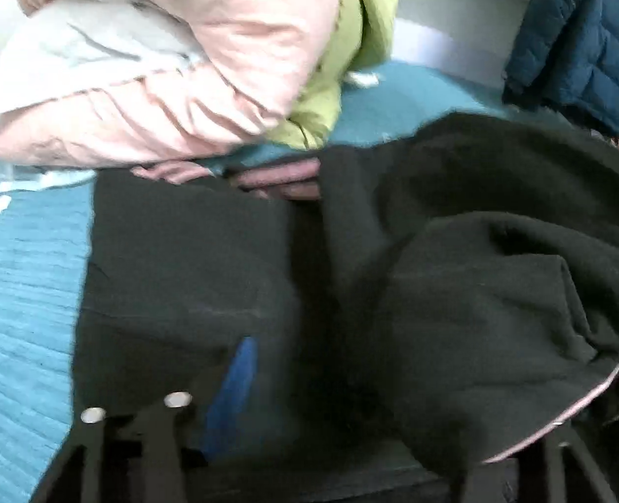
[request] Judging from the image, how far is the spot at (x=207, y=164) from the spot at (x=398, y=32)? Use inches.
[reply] 29.7 in.
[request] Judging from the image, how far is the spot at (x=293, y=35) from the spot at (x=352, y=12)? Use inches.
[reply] 5.0 in.
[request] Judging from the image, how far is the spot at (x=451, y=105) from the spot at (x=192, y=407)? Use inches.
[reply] 27.2 in.
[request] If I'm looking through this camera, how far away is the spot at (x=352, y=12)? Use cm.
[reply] 27.4 cm.
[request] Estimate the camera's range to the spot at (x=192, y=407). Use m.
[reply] 0.061 m.
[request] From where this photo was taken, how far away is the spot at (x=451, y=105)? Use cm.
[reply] 55.1 cm.
